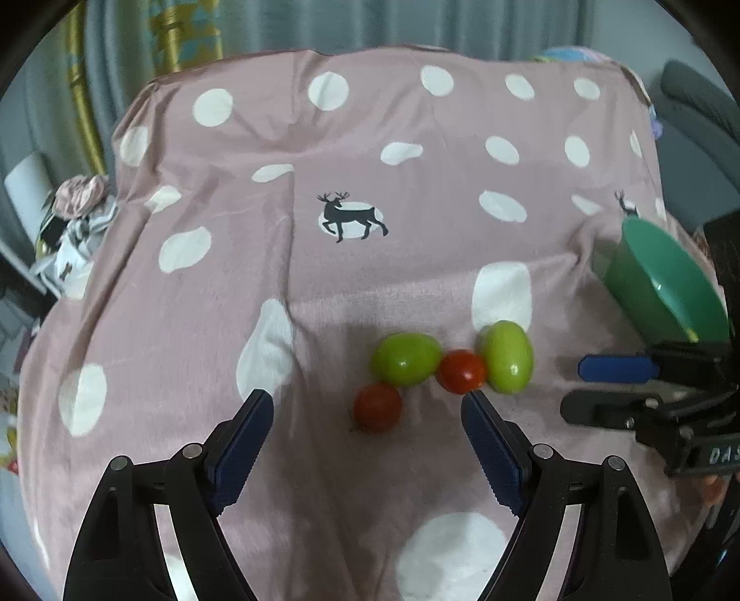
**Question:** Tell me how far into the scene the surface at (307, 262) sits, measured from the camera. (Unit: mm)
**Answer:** 231 mm

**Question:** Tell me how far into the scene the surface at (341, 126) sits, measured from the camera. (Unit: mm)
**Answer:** 387 mm

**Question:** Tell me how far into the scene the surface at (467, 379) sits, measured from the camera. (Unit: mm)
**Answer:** 163 mm

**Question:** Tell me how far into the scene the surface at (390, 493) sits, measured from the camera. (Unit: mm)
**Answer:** 137 mm

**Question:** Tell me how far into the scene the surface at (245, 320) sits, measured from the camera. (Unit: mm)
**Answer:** 206 mm

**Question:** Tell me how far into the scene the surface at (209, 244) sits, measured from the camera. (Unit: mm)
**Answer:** 261 mm

